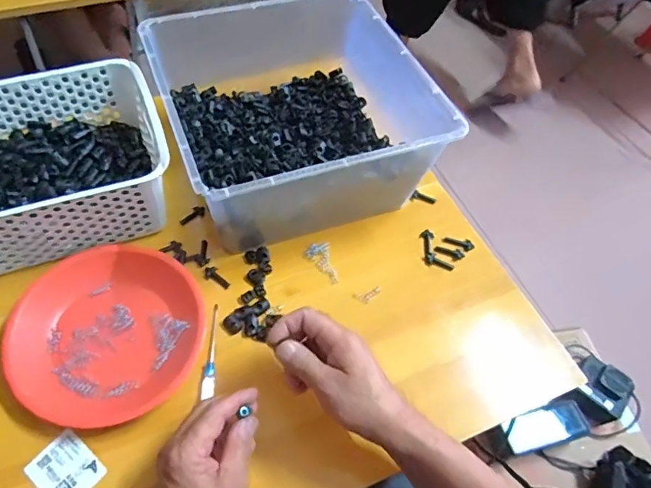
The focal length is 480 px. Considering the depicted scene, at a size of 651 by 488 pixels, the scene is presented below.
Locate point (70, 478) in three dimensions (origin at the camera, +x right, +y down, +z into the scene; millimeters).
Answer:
(-231, 213, 418)

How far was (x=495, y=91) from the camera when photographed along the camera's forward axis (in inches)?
58.14

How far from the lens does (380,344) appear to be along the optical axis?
0.55m

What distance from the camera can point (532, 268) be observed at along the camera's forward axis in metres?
1.72

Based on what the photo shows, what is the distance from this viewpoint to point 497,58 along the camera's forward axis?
1.72 meters

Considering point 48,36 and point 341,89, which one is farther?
point 48,36

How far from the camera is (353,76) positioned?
699 millimetres

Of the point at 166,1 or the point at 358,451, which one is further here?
the point at 166,1

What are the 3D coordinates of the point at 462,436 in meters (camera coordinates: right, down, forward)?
(0.145, 0.205, 0.524)

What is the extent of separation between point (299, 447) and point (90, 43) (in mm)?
1182

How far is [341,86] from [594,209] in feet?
3.66

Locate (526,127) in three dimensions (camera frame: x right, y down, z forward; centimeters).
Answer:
(58.6, -34.3, 147.4)

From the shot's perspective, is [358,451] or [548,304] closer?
[358,451]

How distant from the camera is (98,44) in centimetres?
121.7

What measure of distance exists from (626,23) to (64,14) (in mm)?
1708

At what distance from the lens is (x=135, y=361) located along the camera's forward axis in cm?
48.5

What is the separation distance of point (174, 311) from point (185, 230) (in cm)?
11.6

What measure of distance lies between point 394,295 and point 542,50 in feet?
4.48

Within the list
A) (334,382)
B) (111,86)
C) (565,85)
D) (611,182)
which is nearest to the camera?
(334,382)

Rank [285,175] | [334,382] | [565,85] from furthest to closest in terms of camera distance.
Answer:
[565,85], [285,175], [334,382]

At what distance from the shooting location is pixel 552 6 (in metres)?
1.46

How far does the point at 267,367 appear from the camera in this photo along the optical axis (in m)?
0.49

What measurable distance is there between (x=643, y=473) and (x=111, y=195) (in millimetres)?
786
